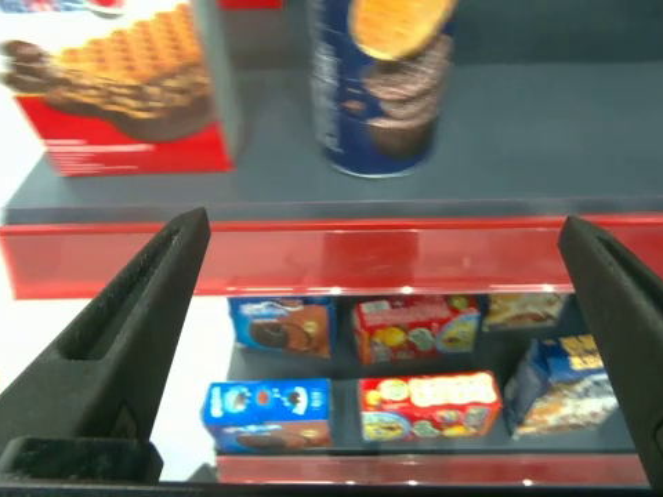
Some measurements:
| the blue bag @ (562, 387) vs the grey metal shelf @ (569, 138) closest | The grey metal shelf. |
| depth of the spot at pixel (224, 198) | 22.8 centimetres. |
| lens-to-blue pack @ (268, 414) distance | 46.5 centimetres. |
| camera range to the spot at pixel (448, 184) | 22.4 centimetres. |
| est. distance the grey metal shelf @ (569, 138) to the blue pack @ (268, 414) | 37.6 centimetres. |
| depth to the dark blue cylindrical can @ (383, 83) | 19.6 centimetres. |
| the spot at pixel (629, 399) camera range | 9.2 centimetres. |
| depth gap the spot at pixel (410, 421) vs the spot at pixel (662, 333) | 39.5 centimetres. |
